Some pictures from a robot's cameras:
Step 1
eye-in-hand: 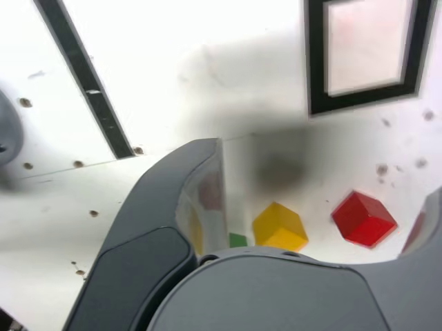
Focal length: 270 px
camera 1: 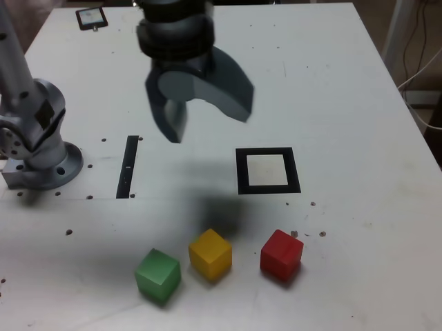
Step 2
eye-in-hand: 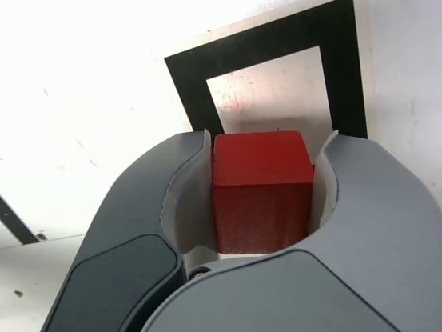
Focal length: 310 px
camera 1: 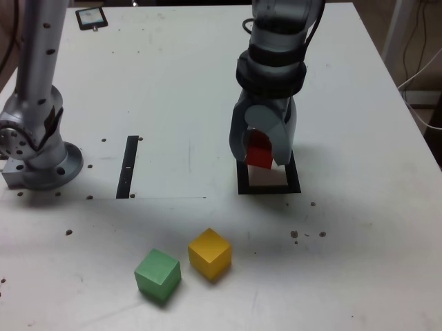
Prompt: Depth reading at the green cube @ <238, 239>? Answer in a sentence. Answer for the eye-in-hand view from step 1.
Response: The camera sees the green cube @ <238, 239> at a depth of 32.3 cm.

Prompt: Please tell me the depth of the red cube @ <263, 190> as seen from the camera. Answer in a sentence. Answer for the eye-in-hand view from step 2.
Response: As far as I can tell, the red cube @ <263, 190> is 11.7 cm from the camera.

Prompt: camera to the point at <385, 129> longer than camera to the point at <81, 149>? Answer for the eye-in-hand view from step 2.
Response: Nope.

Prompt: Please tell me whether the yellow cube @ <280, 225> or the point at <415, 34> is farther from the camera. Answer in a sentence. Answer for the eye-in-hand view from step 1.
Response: Of the pair the yellow cube @ <280, 225> and the point at <415, 34>, the one farther out is the yellow cube @ <280, 225>.

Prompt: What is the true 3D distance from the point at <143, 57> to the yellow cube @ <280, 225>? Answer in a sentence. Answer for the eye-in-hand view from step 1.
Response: The straight-line distance between the point at <143, 57> and the yellow cube @ <280, 225> is 20.0 cm.

